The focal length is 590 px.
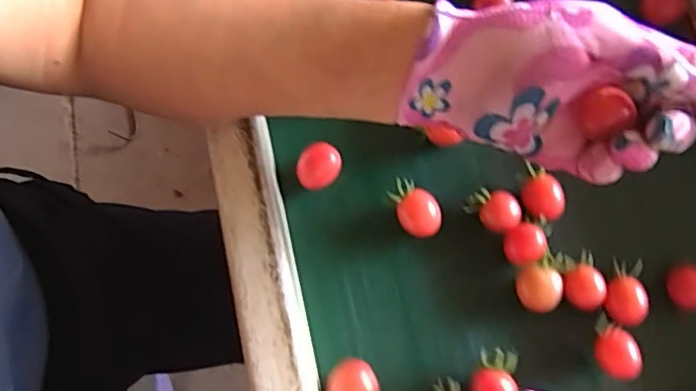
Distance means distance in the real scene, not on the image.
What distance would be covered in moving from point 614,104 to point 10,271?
30.8 cm

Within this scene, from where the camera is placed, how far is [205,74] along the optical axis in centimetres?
31.6

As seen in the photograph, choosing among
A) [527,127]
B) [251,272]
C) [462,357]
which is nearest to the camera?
[527,127]

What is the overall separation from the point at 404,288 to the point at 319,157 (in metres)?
0.103

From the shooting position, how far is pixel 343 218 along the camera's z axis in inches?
15.67

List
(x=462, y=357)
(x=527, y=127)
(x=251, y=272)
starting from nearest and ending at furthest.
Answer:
(x=527, y=127)
(x=251, y=272)
(x=462, y=357)

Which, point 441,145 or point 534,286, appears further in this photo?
point 441,145

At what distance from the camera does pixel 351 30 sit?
0.298m

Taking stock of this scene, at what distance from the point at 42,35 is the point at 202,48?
8.4 cm

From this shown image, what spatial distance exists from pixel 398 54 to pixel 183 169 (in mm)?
759

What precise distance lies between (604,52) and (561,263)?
0.140 metres

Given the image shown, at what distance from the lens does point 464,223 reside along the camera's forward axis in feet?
1.274

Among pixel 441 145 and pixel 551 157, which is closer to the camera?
pixel 551 157

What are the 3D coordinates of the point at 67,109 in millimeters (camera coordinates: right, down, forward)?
(-485, -149, 1001)

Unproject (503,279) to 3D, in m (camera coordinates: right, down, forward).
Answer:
(0.099, 0.054, 0.377)

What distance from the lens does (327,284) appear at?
1.292 ft

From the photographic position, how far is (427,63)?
278 mm

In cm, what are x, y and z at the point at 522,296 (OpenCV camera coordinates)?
(10.7, 6.2, 36.3)

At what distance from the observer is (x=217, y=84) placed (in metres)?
0.317

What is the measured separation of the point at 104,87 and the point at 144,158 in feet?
2.243

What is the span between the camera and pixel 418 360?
0.375 meters

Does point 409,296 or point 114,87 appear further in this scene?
point 409,296

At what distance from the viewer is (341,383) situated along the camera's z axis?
0.342 m
